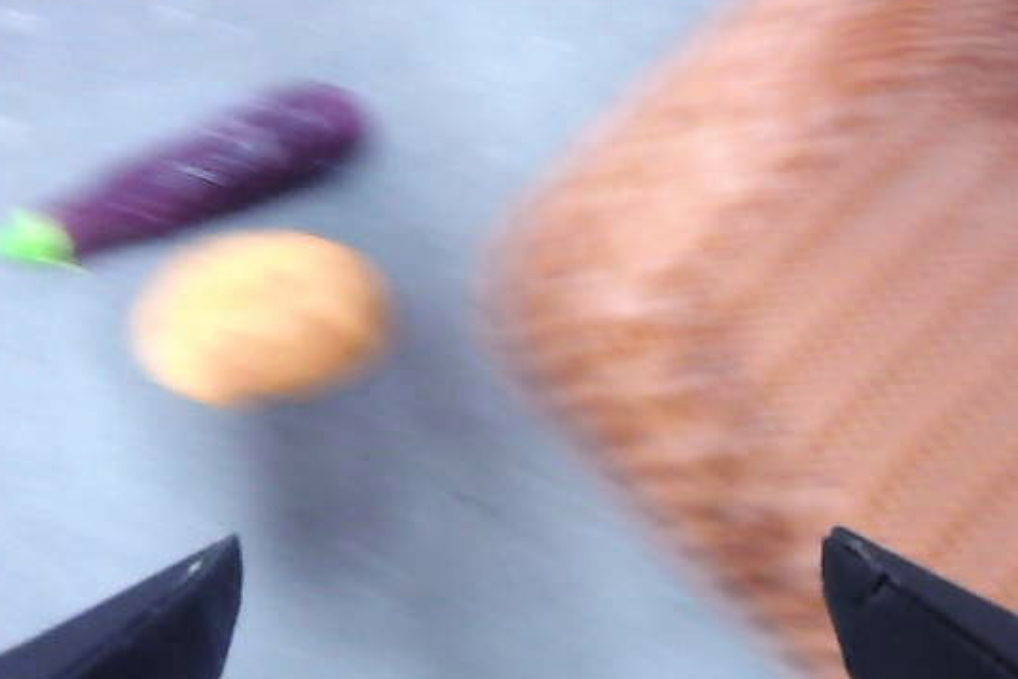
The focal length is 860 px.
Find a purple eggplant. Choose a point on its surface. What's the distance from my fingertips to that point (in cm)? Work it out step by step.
Where the fingertips would meet: at (535, 560), depth ~ 13.3 cm
Purple eggplant: at (279, 139), depth ~ 38.6 cm
Forward = object depth - fingertip depth = 38.6 - 13.3 = 25.3 cm
Right of the fingertips ~ -11.4 cm
Down from the fingertips ~ -13.7 cm
Total distance = sqrt(forward**2 + right**2 + down**2) = sqrt(25.3**2 + (-11.4)**2 + (-13.7)**2) = 30.9 cm
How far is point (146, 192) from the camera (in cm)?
38.1
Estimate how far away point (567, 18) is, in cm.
46.9
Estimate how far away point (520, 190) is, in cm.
41.8
